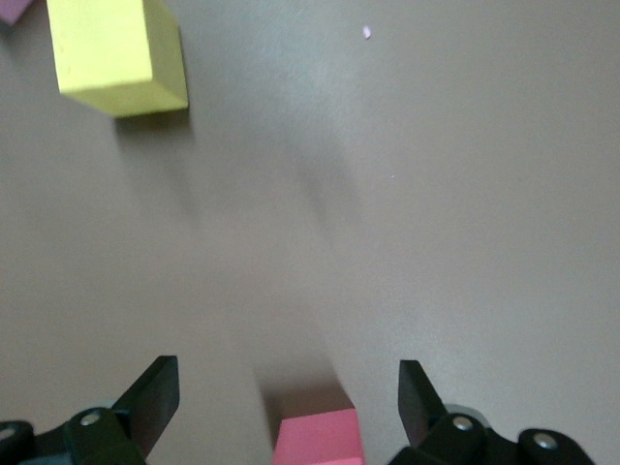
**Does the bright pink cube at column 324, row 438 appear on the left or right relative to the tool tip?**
right

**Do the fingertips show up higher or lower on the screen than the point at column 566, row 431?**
higher

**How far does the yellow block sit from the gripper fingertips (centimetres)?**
21.6 cm

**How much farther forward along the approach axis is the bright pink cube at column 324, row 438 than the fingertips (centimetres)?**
9.1 cm

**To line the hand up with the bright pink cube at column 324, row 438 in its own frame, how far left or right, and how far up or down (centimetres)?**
1.8 cm to the right, 8.8 cm down

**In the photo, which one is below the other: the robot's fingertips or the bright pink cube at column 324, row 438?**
the bright pink cube at column 324, row 438

